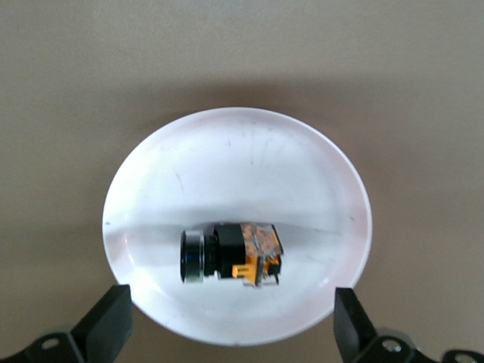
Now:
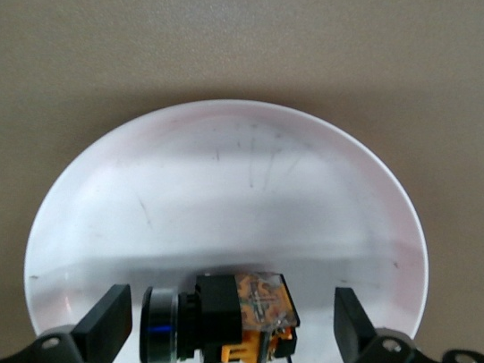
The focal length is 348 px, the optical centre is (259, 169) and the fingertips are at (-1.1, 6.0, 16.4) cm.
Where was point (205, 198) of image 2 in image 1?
[220, 171]
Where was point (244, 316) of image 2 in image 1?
[247, 248]
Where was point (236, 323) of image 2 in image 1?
[242, 251]
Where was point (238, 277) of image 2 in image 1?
[243, 226]
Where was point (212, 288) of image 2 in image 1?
[225, 232]
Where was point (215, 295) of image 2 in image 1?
[228, 236]
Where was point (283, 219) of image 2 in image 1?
[273, 186]
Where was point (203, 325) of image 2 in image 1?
[220, 252]
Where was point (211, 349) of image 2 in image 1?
[225, 267]
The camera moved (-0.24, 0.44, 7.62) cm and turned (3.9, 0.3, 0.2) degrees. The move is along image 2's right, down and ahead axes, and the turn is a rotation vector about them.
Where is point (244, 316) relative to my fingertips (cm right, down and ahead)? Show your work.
Match in image 1: (247, 248)
Lens distortion: small
With the camera's turn undone = (247, 248) rotated by (-3.9, -0.3, -0.2) degrees = (245, 273)
Shift in y = 273 − 316 = -43 px
Pixels from centre = 273 − 169 = 104 px
Depth = (focal length × move down − pixels from centre × move ahead) / shift = (348 × 0.44 − 104 × 7.62) / (-43) = (153.12 − 792.48) / (-43) = -639.36 / (-43) = 14.9 cm
Right of the camera = (x − centre x) × depth / focal length = (244 − 259) × 14.9 / 348 = -0.6 cm
Down from the camera = (y − centre y) × depth / focal length = (316 − 169) × 14.9 / 348 = 6.3 cm
From the fingertips = (right, down, depth) − fingertips = (-0.6, 6.3, 14.9) − (-1.1, 6.0, 16.4) = (0.5, 0.3, -1.5) cm
Between the fingers? yes
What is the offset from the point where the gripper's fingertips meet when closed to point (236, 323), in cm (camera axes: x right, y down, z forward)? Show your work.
Match in image 1: (242, 251)
Lens distortion: small
With the camera's turn undone = (242, 251) rotated by (-3.9, -0.3, -0.2) degrees = (240, 277)
Shift in y = 277 − 323 = -46 px
Pixels from centre = 277 − 169 = 108 px
Depth = (focal length × move down − pixels from centre × move ahead) / shift = (348 × 0.44 − 108 × 7.62) / (-46) = (153.12 − 822.96) / (-46) = -669.84 / (-46) = 14.6 cm
Right of the camera = (x − centre x) × depth / focal length = (236 − 259) × 14.6 / 348 = -1.0 cm
Down from the camera = (y − centre y) × depth / focal length = (323 − 169) × 14.6 / 348 = 6.5 cm
From the fingertips = (right, down, depth) − fingertips = (-1.0, 6.5, 14.6) − (-1.1, 6.0, 16.4) = (0.1, 0.5, -1.8) cm
Between the fingers? yes
